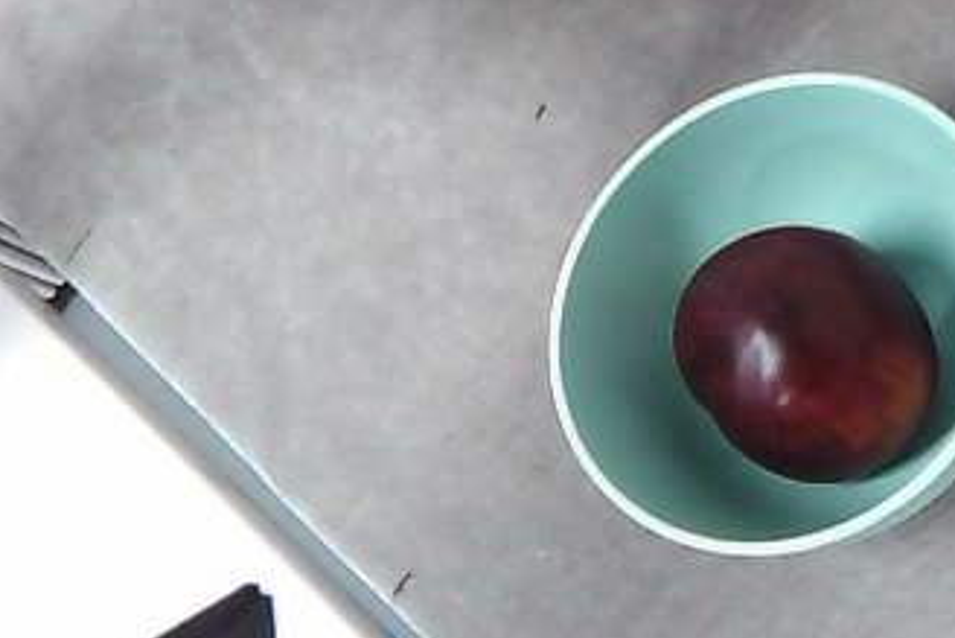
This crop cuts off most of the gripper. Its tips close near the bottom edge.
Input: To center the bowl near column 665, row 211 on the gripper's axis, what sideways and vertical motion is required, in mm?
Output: The gripper should go 2 mm left and 32 mm down.
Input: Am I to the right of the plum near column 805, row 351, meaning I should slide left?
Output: no
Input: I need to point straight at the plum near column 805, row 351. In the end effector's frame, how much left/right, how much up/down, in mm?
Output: To line the gripper up with the plum near column 805, row 351 in its own frame, it should move 30 mm right and 46 mm down.
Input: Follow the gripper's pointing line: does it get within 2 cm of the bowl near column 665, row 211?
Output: no
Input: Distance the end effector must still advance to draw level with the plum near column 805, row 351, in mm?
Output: That'd be 172 mm.
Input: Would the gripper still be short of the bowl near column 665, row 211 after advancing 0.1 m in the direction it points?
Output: yes
